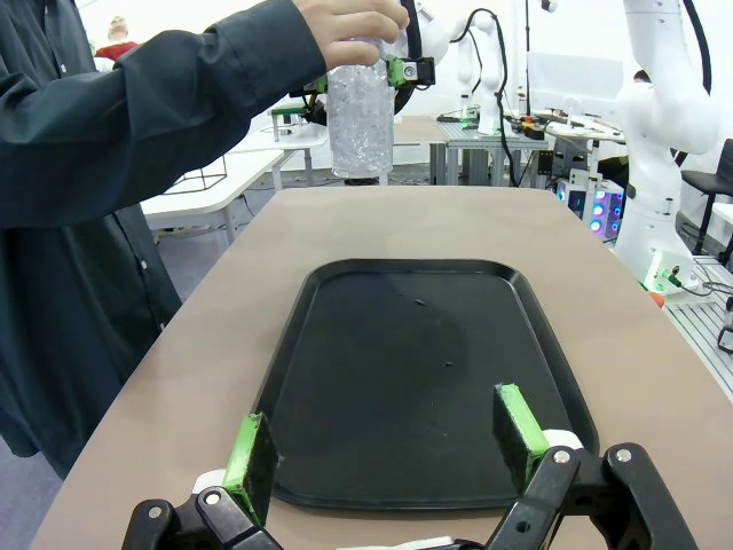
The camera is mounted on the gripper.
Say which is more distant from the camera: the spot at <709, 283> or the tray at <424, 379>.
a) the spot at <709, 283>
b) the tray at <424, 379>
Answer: a)
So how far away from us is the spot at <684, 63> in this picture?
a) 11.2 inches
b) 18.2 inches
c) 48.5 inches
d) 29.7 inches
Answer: b)
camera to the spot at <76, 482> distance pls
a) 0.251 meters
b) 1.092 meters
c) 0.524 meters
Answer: a)
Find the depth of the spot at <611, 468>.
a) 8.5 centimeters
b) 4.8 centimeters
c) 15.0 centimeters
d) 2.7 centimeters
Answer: a)
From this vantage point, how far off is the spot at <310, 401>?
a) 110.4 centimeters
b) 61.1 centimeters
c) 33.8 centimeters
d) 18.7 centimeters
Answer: c)
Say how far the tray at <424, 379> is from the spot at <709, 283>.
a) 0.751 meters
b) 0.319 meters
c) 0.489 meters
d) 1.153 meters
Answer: a)
